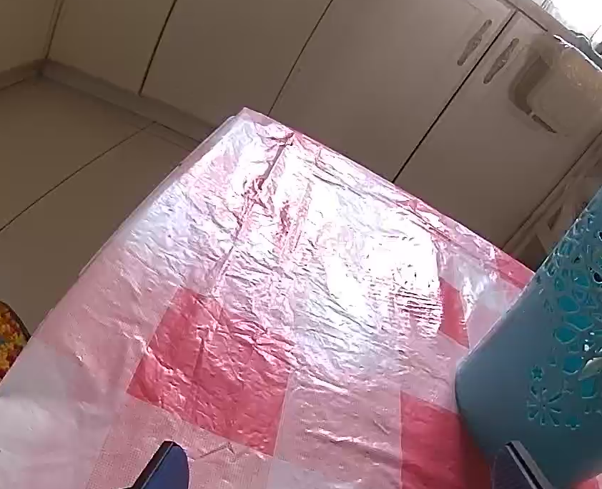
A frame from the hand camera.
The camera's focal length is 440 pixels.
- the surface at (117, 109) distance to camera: 119 cm.
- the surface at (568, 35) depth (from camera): 85 cm.
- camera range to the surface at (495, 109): 100 cm.
